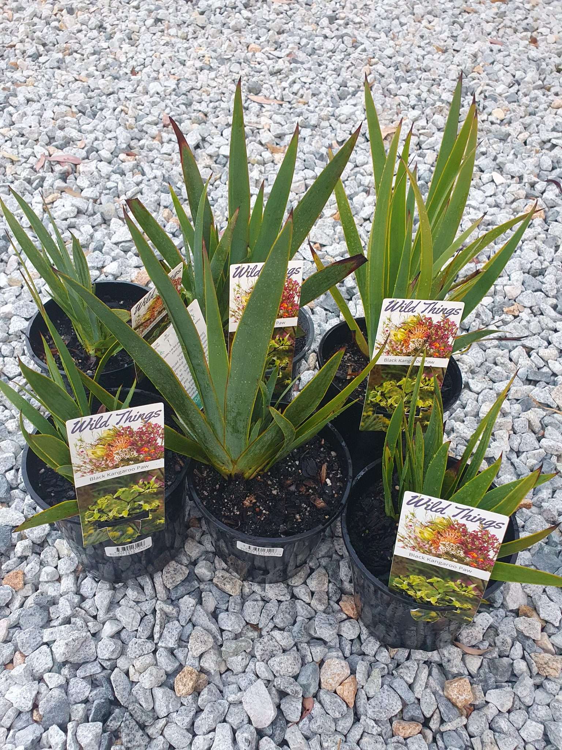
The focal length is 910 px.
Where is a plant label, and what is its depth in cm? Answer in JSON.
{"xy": [120, 477], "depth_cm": 73.2}
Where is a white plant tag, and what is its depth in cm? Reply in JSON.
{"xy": [176, 353], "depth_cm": 78.2}
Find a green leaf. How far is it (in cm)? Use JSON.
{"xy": [254, 342], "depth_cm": 67.8}
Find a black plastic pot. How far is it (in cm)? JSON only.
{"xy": [393, 603], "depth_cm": 74.9}
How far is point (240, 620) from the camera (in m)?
0.825
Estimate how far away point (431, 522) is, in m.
0.686
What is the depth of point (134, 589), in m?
0.842
